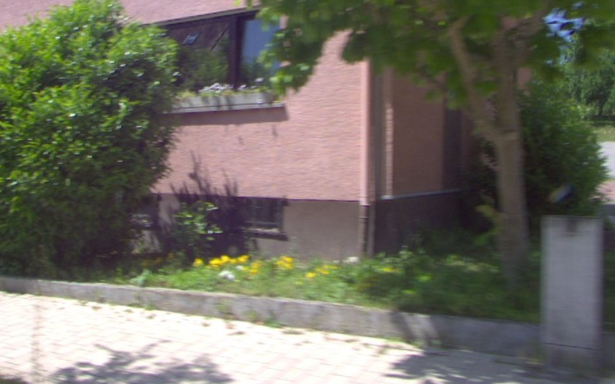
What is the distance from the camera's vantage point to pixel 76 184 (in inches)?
271

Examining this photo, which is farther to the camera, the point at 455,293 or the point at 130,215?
the point at 130,215

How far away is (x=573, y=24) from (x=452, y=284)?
8.30ft

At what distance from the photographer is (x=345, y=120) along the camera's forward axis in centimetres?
813

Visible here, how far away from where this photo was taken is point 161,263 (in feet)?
24.1

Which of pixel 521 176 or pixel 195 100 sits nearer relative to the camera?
pixel 521 176

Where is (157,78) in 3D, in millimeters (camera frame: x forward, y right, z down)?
(7759, -1867, -1365)

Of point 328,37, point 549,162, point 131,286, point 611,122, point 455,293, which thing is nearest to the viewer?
point 328,37

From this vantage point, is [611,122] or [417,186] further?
[611,122]

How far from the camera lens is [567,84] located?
574 centimetres

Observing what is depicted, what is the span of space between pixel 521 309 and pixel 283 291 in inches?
79.0

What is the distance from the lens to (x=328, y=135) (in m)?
8.28

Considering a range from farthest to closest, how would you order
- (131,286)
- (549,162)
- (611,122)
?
(611,122) > (549,162) > (131,286)

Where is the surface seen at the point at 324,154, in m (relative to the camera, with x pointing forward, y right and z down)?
(8.30, 0.20, -0.46)

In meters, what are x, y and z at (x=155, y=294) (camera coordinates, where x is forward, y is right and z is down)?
(6.21, -1.52, 0.99)

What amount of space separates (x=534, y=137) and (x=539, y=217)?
46.4 inches

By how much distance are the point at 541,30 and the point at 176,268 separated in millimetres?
4182

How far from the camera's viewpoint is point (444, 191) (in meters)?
9.88

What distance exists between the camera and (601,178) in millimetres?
10349

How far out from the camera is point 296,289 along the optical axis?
6208mm

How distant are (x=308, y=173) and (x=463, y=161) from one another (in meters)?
3.40

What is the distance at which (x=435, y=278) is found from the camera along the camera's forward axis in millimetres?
6530

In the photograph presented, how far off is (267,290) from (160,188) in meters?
4.28
